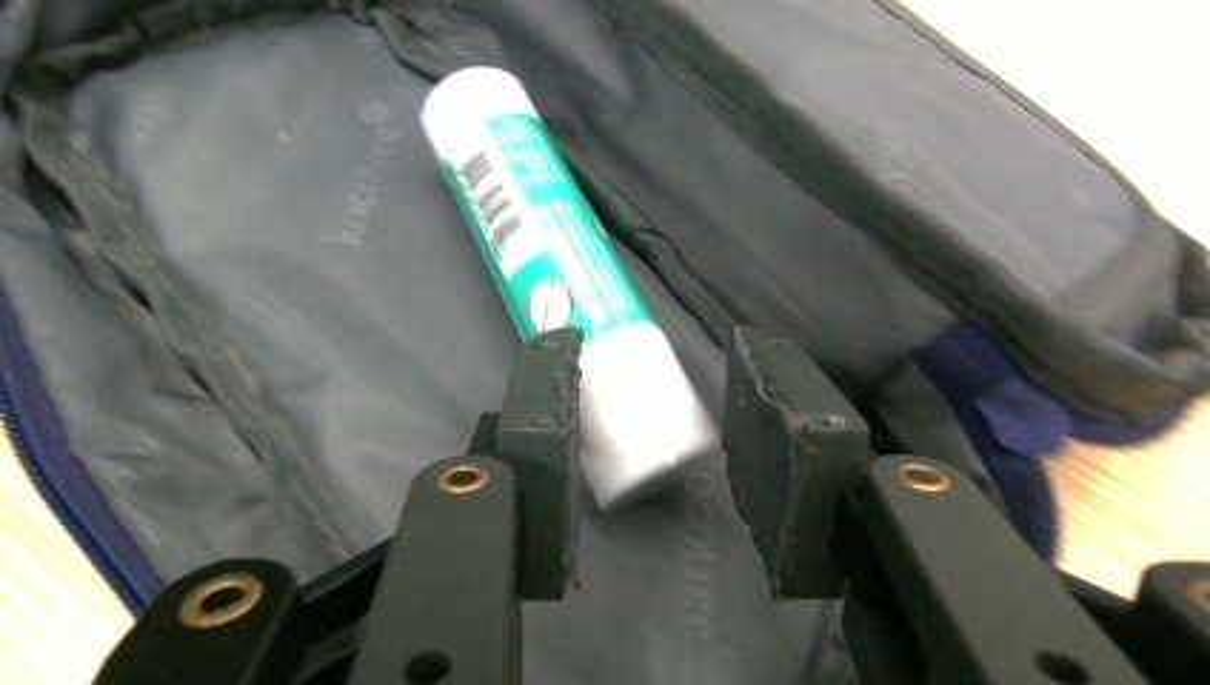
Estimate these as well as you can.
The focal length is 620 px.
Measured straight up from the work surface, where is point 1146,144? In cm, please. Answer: Measured up from the work surface, point 1146,144 is at 0 centimetres.
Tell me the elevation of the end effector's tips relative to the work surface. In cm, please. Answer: The tool tip's height over the work surface is 3 centimetres.
